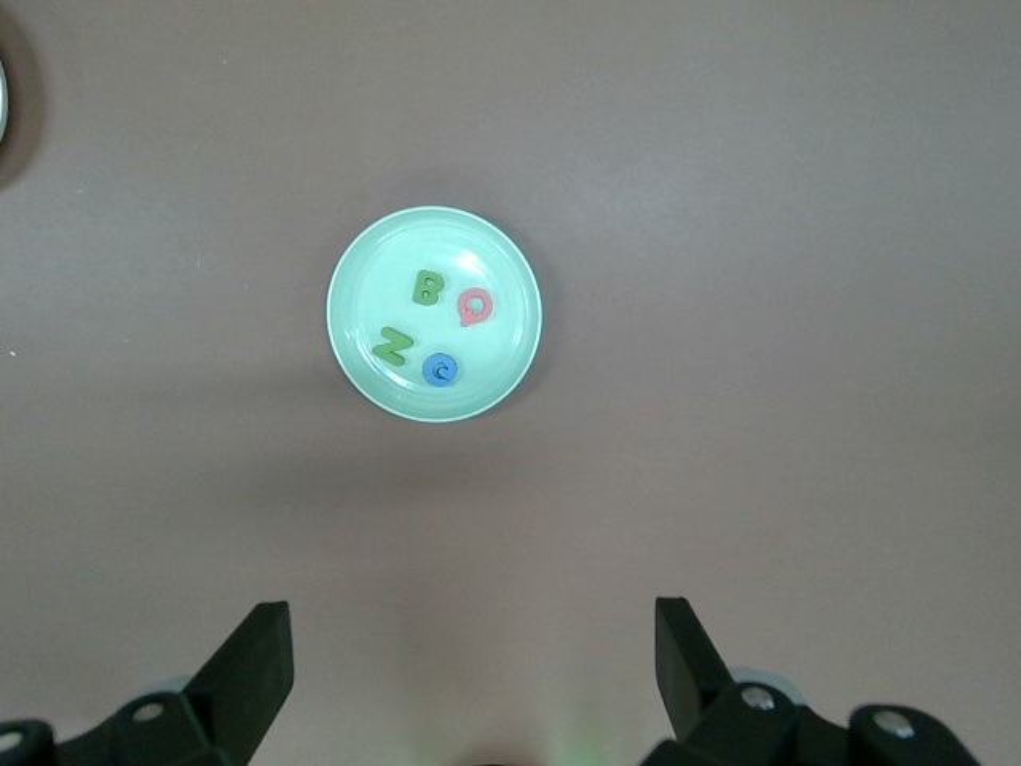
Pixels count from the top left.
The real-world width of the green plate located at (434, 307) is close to 19.6 cm.
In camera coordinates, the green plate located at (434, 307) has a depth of 58.9 cm.
